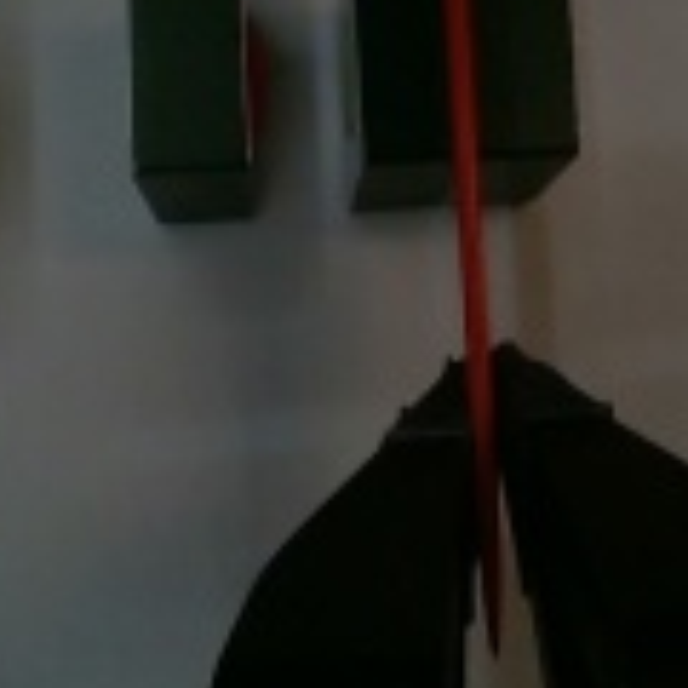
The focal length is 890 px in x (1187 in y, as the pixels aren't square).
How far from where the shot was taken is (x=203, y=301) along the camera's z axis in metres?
0.174

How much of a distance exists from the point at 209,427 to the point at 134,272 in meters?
0.026

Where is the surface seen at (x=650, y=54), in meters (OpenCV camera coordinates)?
(0.065, -0.046, 0.178)

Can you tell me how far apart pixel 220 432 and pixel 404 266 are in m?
0.042

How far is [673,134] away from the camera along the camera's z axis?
17.7 centimetres

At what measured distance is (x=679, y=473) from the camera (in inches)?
3.79

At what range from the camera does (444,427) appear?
0.379ft

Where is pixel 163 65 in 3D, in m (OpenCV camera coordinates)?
(-0.027, -0.032, 0.139)

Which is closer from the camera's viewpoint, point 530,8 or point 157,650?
point 530,8

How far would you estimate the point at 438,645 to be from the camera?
7.5cm

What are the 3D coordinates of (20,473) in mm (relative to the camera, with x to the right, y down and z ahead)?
(-58, 17, 172)

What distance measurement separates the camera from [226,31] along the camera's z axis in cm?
14.0

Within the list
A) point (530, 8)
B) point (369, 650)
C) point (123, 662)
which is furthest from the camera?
point (123, 662)

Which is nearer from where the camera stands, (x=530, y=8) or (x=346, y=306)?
(x=530, y=8)

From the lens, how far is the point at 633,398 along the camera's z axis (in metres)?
0.173

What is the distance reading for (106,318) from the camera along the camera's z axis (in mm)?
174

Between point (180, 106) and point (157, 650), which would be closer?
point (180, 106)

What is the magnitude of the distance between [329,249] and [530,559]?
0.072 metres

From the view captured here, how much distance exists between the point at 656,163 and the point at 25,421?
129mm

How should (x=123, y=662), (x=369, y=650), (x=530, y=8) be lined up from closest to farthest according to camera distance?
(x=369, y=650)
(x=530, y=8)
(x=123, y=662)

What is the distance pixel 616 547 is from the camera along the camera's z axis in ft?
0.278

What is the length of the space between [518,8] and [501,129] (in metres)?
0.015

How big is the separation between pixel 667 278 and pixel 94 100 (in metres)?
0.117
